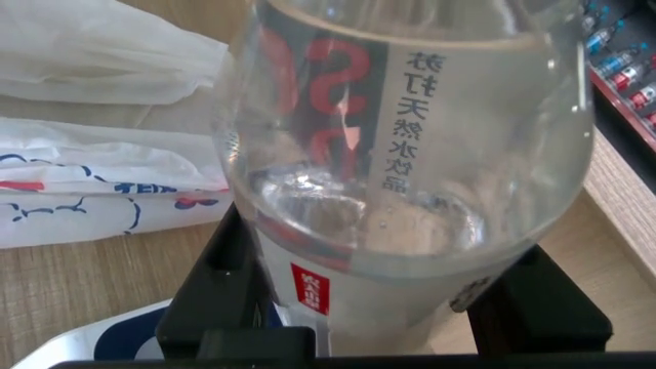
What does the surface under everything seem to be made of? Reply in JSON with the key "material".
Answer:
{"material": "wood"}
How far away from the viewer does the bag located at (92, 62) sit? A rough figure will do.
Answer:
Roughly 25 cm from the viewpoint.
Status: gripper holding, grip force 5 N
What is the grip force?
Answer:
5 N
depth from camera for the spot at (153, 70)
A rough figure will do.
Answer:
The depth is 29 cm.
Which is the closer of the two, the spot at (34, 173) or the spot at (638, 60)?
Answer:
The spot at (34, 173), it seems.
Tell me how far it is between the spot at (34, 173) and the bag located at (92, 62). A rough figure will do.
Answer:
It's about 14 cm.
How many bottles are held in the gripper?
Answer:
Just one.
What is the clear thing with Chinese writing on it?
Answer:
It is a clear plastic drink bottle with liquid inside.
